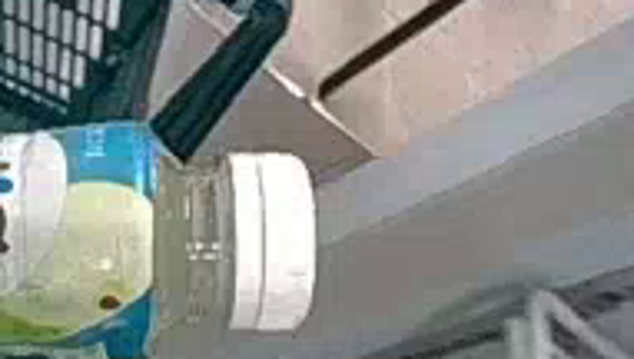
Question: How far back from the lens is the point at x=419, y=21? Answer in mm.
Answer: Looks like 1232mm.

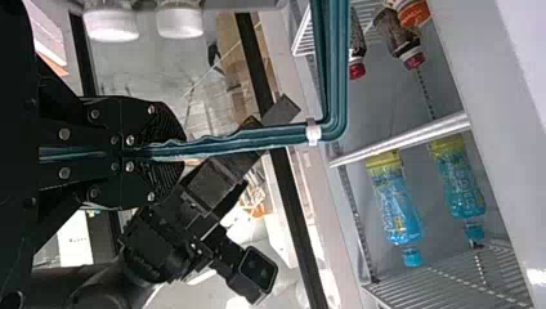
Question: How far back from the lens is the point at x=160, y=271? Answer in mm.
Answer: Looks like 266mm.

